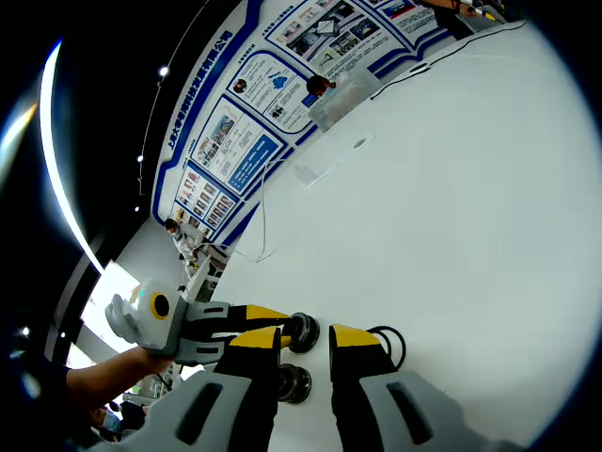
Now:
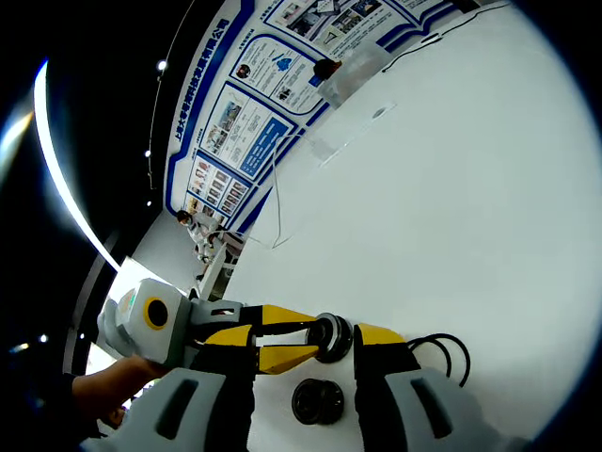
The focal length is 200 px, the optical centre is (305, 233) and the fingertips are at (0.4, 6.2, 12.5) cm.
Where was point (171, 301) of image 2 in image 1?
[172, 297]
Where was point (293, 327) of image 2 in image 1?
[270, 322]
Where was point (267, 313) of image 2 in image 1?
[250, 311]
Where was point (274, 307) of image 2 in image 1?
[256, 307]
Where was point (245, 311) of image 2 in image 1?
[232, 309]
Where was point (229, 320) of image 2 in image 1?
[219, 316]
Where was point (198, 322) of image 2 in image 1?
[192, 318]
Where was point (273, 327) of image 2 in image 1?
[254, 321]
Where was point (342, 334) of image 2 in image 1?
[310, 329]
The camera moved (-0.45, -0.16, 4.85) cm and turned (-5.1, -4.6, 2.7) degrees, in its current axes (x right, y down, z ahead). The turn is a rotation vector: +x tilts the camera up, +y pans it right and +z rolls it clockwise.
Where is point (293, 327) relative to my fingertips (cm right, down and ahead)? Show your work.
Match in image 1: (270, 322)
Lens distortion: too large to triangulate
Depth ~ 16.0 cm
Right of the camera ~ -1.1 cm
Down from the camera ~ 8.2 cm
Offset = (right, down, depth) - fingertips = (-1.1, 8.2, 16.0) - (0.4, 6.2, 12.5) = (-1.5, 2.0, 3.5) cm
Would closing now pinch that exact spot? no
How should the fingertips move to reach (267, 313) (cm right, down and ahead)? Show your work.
Match in image 1: (250, 311)
Lens distortion: too large to triangulate
Depth ~ 16.1 cm
Right of the camera ~ -3.2 cm
Down from the camera ~ 6.9 cm
Offset = (right, down, depth) - fingertips = (-3.2, 6.9, 16.1) - (0.4, 6.2, 12.5) = (-3.6, 0.7, 3.6) cm
Would closing now pinch that exact spot? no
